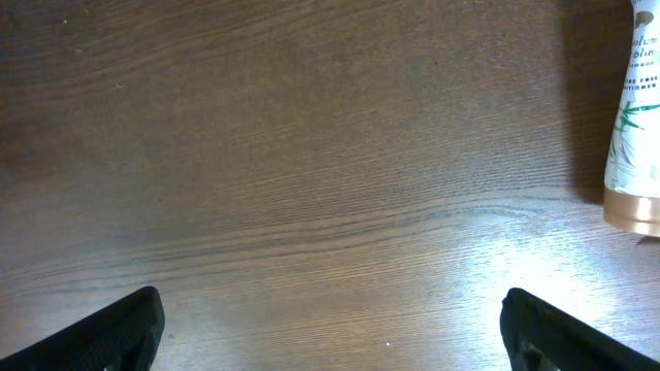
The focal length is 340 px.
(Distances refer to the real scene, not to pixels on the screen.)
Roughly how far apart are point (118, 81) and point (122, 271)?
16.7 centimetres

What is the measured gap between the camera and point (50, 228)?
295 millimetres

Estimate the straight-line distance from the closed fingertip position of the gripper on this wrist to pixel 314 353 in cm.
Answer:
24.4

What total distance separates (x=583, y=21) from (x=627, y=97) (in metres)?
0.06

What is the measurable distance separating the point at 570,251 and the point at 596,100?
0.12 meters

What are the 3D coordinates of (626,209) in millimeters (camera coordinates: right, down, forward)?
(192, 16, 212)

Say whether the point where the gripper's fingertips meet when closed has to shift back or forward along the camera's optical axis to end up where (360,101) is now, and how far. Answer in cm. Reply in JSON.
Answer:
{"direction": "forward", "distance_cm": 14.7}

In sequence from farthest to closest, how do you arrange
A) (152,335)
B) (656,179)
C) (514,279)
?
(514,279)
(656,179)
(152,335)

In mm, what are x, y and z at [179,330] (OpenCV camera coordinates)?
(-139, 137, 313)

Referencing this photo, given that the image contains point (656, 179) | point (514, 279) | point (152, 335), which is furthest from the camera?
point (514, 279)

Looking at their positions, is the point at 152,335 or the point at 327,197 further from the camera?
the point at 327,197

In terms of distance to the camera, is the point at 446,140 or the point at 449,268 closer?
the point at 446,140

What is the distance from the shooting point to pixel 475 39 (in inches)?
8.84

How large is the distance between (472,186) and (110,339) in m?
0.24

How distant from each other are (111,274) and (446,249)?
29.5 cm

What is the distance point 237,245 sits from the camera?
28.3cm

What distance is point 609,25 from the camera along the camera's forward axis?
0.22 metres

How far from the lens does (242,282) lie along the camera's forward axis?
0.29 m

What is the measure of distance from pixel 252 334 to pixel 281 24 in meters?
0.26

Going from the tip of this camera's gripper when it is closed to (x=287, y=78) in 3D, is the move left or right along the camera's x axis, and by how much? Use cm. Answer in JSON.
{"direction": "left", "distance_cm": 2.9}

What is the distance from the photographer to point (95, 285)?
1.011 ft

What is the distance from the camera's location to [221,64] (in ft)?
0.80

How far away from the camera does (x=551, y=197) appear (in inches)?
9.80

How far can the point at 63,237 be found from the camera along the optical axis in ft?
0.97

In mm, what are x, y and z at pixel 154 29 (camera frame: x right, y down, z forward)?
(-125, -113, 241)

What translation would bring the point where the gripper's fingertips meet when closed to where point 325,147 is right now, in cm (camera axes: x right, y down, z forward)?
(-0.1, -6.3, 15.9)
